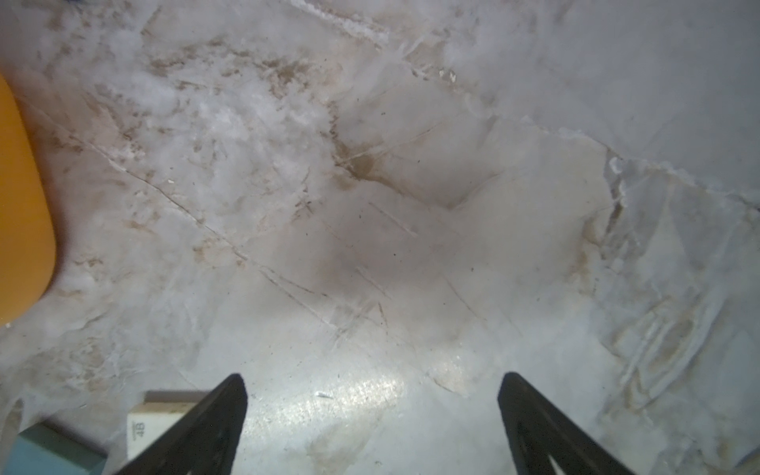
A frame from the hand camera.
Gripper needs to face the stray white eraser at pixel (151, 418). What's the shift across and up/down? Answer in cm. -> To center the stray white eraser at pixel (151, 418) on the tool axis, the gripper moves 11.6 centimetres to the left and 5.2 centimetres down.
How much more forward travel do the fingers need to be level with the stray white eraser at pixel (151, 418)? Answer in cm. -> Counting only the direction the gripper points, the stray white eraser at pixel (151, 418) is ahead of the jaw tips by 2.1 centimetres.
